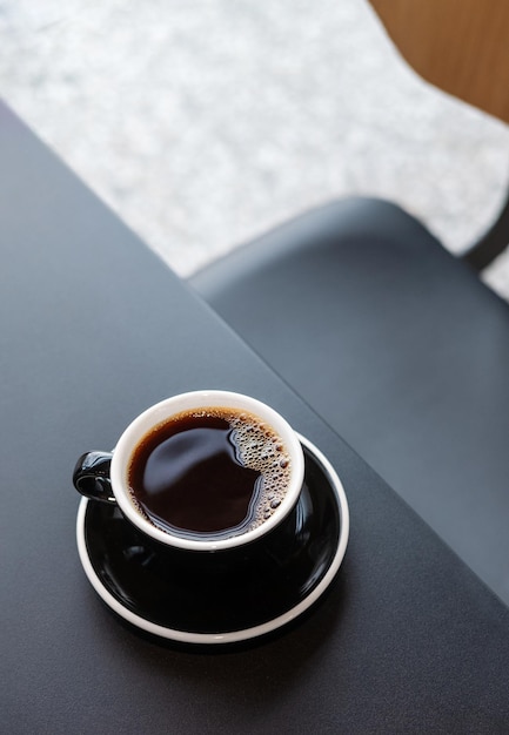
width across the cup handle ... 1.8 cm
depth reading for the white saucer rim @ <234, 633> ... 66.8 cm
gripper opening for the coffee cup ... 8.1 cm
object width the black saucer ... 12.9 cm
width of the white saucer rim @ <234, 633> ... 12.3 cm
